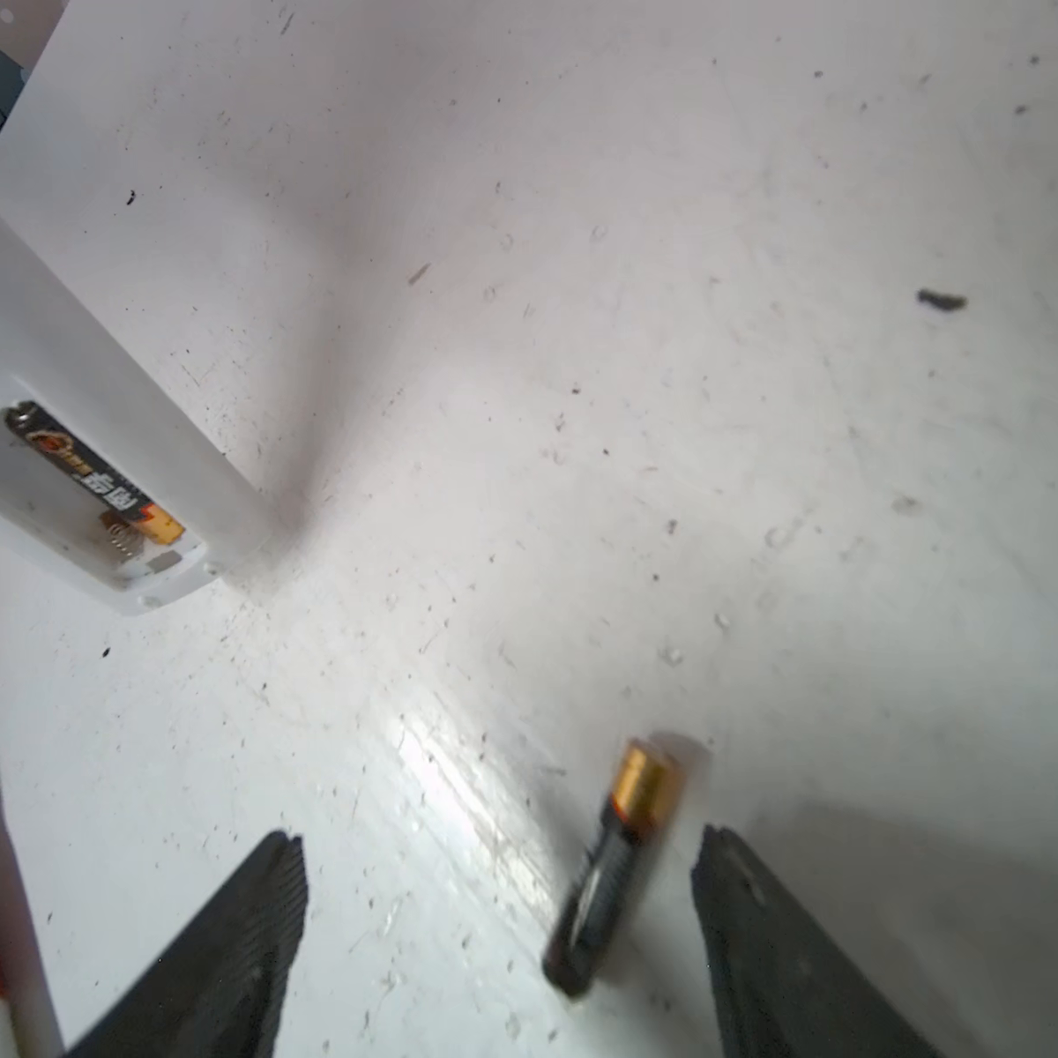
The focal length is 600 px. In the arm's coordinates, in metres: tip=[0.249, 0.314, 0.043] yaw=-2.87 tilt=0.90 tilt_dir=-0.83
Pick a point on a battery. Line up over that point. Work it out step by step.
Battery: pixel (31, 420)
Where the gripper would land: (571, 829)
Offset right in the image ≈ -0.083 m
Offset up in the image ≈ 0.074 m
Image right, in the arm's axes = (cos(yaw), sin(yaw)) = (cos(-2.87), sin(-2.87)) = (-0.963, -0.268)
Image up, in the arm's axes = (-sin(yaw), cos(yaw)) = (0.268, -0.963)
Move = offset right × image right + offset up × image up = -0.083 × (-0.963, -0.268) + 0.074 × (0.268, -0.963) = (0.100, -0.049) m
Goal = tip + move = (0.249, 0.314) + (0.100, -0.049) = (0.349, 0.265) m
Distance to move = √(0.100² + (-0.049)²) = 0.111 m
Already lined up (within 0.02 m)? 0.111 ≥ 0.02, so no
